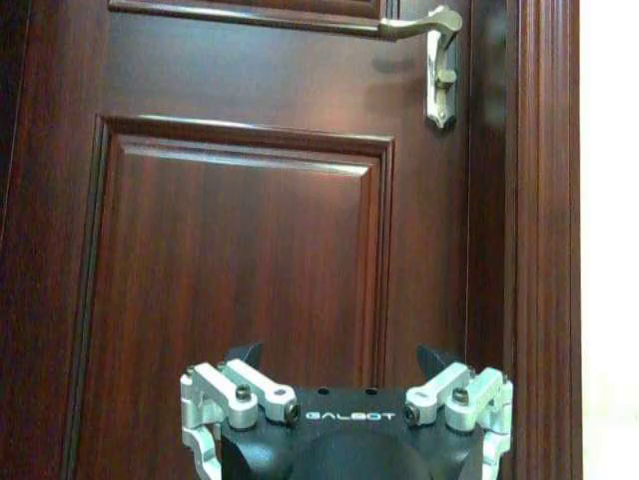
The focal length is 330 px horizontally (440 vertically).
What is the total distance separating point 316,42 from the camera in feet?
1.673

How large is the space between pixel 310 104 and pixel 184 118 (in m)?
0.192

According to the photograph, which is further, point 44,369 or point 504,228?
point 44,369

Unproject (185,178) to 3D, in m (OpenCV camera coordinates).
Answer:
(-0.209, -0.073, 0.490)

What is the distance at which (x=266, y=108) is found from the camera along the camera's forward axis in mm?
499

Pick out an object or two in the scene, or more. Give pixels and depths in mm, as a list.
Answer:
- handle (431, 46): 501 mm
- door (239, 260): 482 mm

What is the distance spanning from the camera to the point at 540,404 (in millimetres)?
353

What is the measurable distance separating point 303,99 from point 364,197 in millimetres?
148

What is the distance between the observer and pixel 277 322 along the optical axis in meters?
0.478

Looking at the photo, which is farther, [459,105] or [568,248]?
[459,105]

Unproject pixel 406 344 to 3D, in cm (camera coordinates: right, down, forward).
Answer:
(12.2, 11.1, 47.6)

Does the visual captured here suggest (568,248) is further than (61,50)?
No

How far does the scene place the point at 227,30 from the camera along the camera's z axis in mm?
508

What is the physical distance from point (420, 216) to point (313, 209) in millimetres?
163

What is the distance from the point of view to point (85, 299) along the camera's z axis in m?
0.470

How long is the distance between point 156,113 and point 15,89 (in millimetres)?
198

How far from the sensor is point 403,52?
51.1cm

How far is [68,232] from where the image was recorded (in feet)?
1.558
